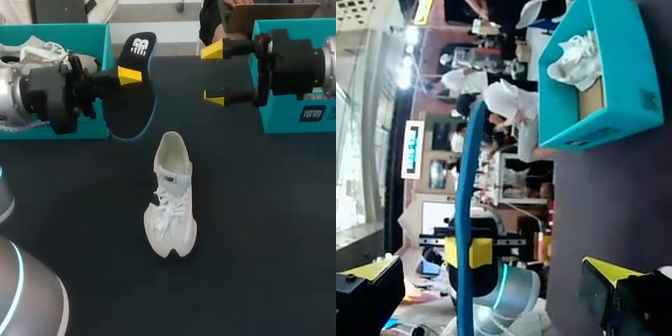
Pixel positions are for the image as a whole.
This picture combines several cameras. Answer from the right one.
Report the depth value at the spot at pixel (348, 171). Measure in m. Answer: About 5.259 m.
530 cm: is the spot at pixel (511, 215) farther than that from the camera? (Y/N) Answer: N.
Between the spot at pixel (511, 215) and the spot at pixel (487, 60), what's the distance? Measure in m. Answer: About 3.363 m.
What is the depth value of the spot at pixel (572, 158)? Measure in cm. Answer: About 81.6 cm.
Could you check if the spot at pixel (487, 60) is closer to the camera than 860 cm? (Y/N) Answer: Y.
